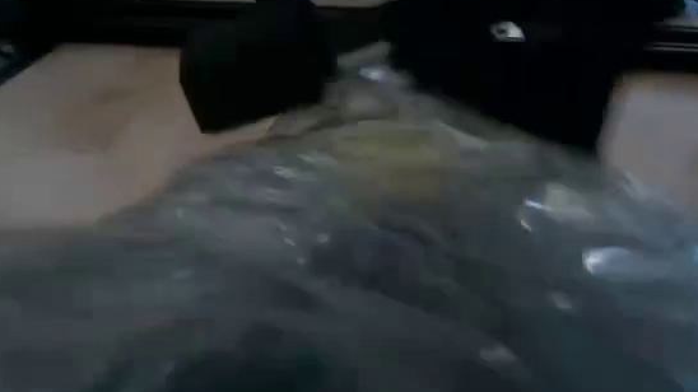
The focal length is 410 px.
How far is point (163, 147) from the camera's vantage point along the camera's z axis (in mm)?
287

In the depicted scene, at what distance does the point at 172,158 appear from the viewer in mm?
277

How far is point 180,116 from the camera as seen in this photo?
0.324 meters

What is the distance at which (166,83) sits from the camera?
0.368 meters
